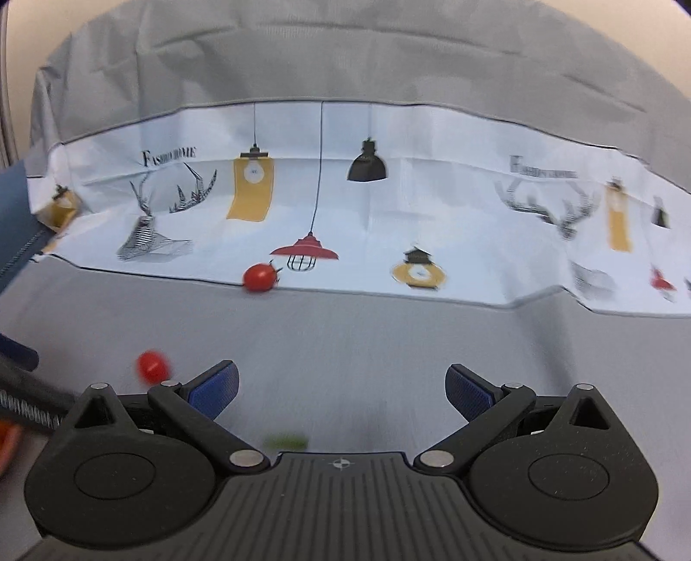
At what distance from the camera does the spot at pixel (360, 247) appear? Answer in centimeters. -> 39.4 cm.
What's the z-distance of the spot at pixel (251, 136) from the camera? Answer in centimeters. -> 42.0 cm.
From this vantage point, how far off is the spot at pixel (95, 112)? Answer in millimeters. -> 370 mm.
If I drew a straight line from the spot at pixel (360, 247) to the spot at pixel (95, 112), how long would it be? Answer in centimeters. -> 51.6 cm.
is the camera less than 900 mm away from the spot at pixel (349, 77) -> Yes.
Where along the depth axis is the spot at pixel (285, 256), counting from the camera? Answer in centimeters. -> 37.8 cm.
